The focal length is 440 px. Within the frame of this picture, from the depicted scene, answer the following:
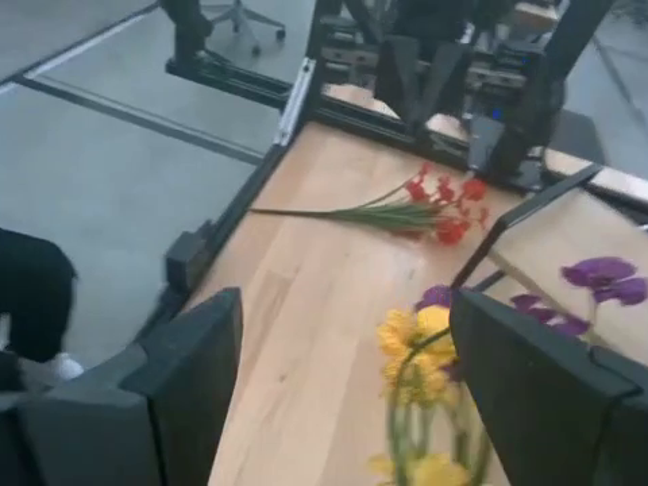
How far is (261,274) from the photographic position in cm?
52.2

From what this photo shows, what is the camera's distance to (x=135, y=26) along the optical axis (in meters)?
2.637

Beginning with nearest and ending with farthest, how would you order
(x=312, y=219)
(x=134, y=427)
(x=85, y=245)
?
(x=134, y=427)
(x=312, y=219)
(x=85, y=245)

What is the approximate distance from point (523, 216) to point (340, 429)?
10.64 inches

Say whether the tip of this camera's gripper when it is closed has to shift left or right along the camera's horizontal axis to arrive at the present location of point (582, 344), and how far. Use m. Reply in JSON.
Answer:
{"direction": "right", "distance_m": 0.039}

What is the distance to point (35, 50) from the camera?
2.196 meters

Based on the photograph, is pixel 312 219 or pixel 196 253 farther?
pixel 312 219

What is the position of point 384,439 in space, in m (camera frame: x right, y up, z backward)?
(0.056, -0.186, -0.420)

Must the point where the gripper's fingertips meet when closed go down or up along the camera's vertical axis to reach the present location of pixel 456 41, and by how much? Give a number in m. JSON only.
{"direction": "up", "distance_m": 0.176}

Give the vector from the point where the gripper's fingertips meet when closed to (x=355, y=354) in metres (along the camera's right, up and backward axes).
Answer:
(0.030, -0.101, -0.366)

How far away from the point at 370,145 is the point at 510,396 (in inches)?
28.22

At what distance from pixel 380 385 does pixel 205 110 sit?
1.999 metres

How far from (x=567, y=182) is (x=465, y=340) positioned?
49.2cm

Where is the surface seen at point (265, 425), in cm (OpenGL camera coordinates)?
(-5.4, -16.8, -40.1)

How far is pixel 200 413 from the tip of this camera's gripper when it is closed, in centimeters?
4.1

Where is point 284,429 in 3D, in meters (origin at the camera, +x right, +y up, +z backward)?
(-0.037, -0.172, -0.402)

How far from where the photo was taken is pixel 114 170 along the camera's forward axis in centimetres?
173.0

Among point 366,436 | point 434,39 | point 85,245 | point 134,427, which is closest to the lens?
point 134,427

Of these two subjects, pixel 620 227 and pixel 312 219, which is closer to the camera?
pixel 620 227

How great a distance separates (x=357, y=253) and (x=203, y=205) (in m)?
1.254

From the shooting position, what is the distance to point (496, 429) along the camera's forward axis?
88 millimetres

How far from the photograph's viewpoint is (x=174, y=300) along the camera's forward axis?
46.4cm

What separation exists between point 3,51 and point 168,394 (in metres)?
2.806

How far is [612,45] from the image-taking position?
405.1 cm

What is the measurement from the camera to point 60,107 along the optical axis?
6.364 feet

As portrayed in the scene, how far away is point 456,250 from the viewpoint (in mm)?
626

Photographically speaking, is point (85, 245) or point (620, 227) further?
point (85, 245)
